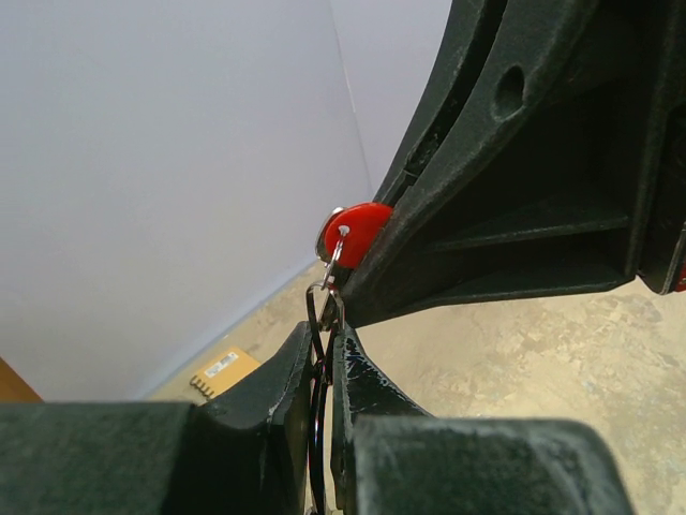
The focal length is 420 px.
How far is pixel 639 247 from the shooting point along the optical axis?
100mm

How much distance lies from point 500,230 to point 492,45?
0.138 ft

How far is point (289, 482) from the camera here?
0.065m

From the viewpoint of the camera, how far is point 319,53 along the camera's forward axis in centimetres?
76.0

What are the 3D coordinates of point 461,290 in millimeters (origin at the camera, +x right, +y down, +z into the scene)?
(33, 9, 123)

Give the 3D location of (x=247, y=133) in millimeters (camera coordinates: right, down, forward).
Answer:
(-167, -210, 685)

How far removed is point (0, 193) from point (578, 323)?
0.715m

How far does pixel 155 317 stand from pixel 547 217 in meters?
0.641

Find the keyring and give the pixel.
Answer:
(310,309)

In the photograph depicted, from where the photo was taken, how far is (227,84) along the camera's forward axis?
0.642 m

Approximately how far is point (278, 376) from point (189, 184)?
23.62 inches

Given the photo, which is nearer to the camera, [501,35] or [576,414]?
[501,35]

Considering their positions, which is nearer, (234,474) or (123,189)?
(234,474)

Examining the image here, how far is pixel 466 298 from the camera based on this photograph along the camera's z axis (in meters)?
0.122

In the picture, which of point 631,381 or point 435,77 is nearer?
point 435,77

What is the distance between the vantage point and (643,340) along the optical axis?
489 mm

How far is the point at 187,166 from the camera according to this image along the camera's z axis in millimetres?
623

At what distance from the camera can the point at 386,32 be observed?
70.9 cm
